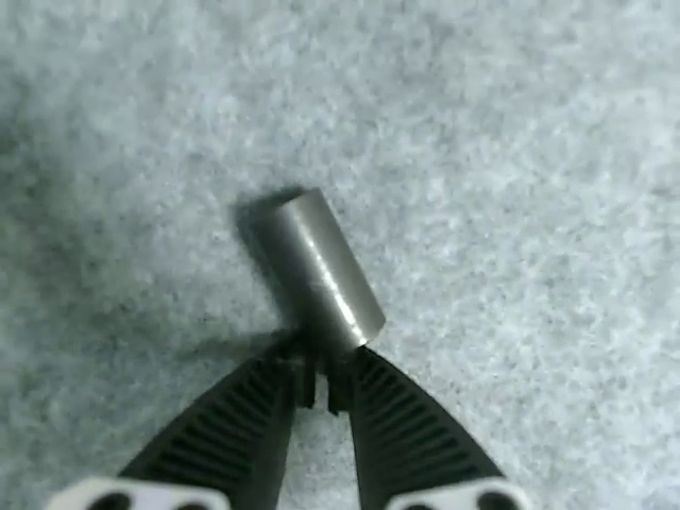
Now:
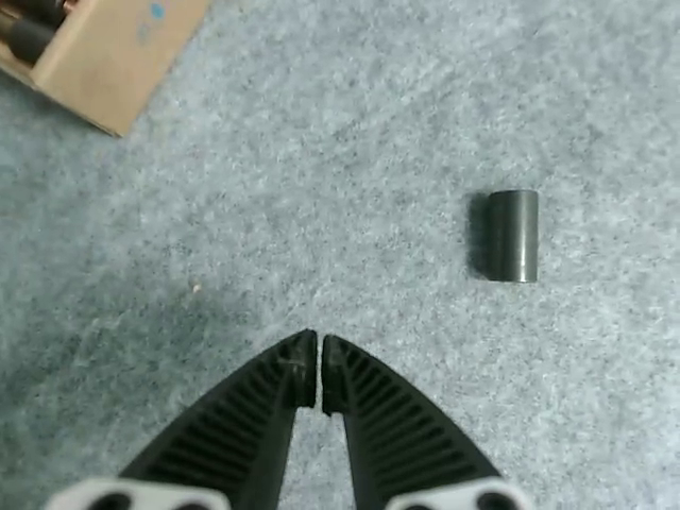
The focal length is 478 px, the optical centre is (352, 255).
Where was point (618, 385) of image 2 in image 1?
[545, 429]
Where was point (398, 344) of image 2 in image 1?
hidden
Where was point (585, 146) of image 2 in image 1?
[427, 57]
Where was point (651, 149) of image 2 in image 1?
[548, 33]
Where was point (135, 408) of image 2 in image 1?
out of view
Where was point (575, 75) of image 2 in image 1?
out of view
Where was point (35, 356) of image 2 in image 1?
out of view
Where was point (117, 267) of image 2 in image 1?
out of view
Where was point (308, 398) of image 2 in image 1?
on the gripper
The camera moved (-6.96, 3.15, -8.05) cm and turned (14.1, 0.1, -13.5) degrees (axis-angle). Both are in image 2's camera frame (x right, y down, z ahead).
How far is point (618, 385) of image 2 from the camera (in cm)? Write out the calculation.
In image 1: (545, 429)
Lens distortion: small
Without the rotation = (545, 429) rotated by (-14.1, -0.1, 13.5) degrees = (505, 627)
Shift in y = 627 - 385 = 242 px
Pixels from centre = 627 - 255 = 372 px
Depth = (focal length * move down - pixels from centre * move ahead) / shift = (478 * 3.15 - 372 * (-8.05)) / 242 = (1505.7 - (-2994.6)) / 242 = 4500.3 / 242 = 18.6 cm
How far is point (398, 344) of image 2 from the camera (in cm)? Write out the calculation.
In image 1: hidden, so can't triangulate
Depth ~ 19.0 cm
